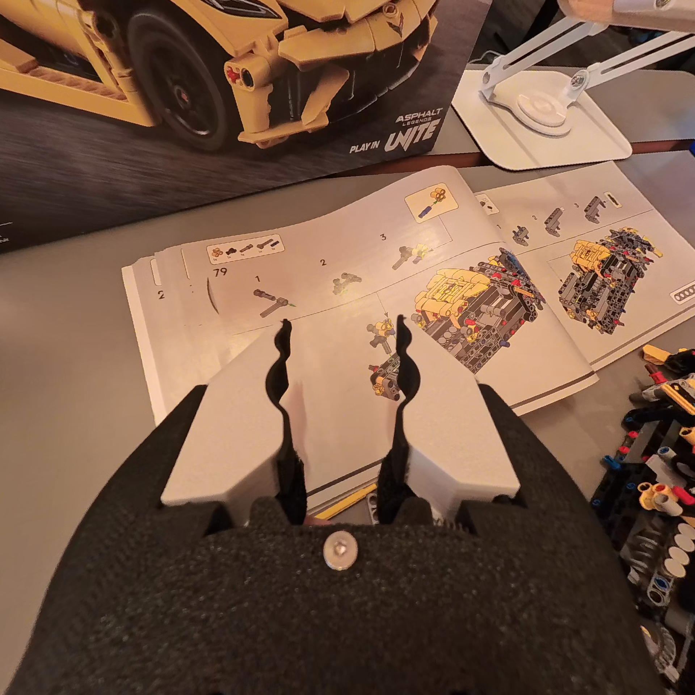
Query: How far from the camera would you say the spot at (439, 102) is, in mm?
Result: 248 mm
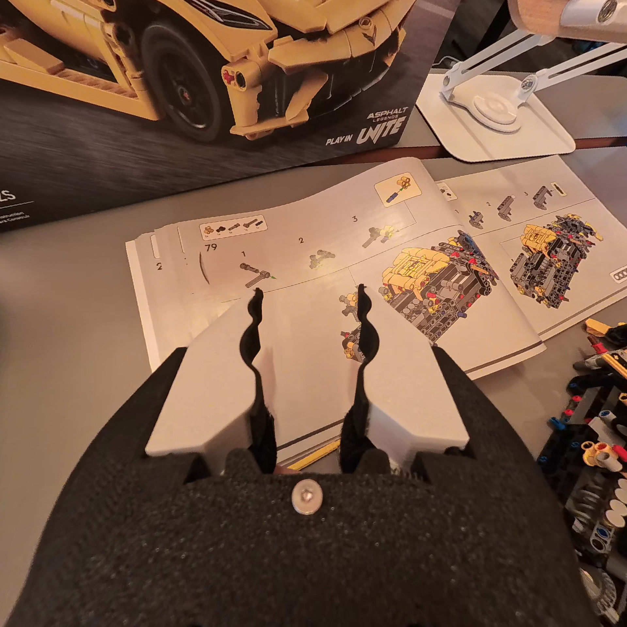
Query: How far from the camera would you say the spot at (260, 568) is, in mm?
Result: 41 mm
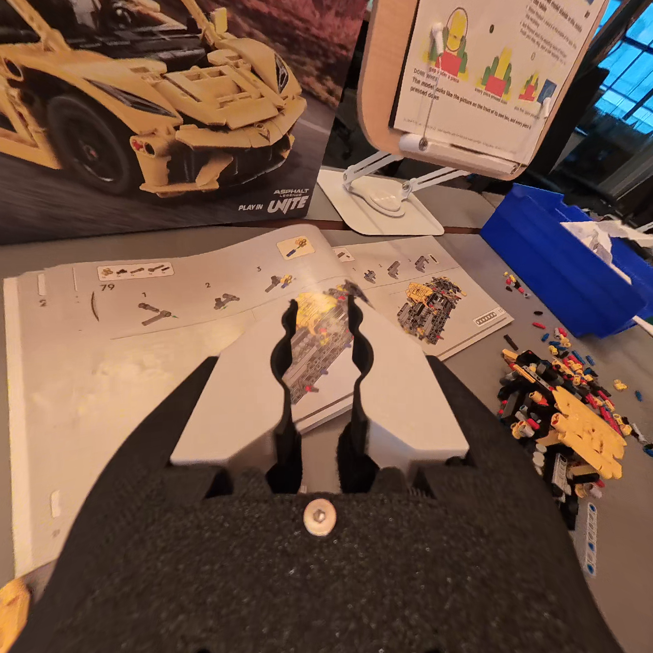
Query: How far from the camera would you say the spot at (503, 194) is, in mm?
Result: 906 mm
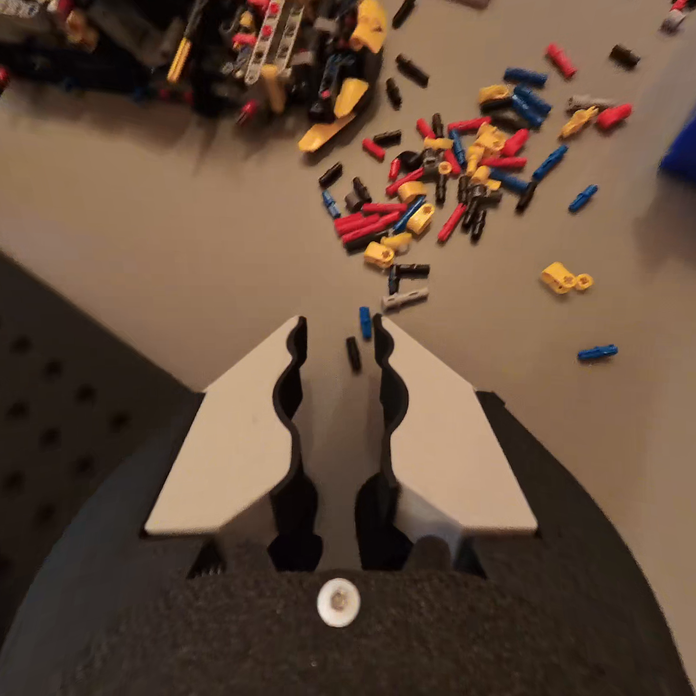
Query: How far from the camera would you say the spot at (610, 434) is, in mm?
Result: 165 mm
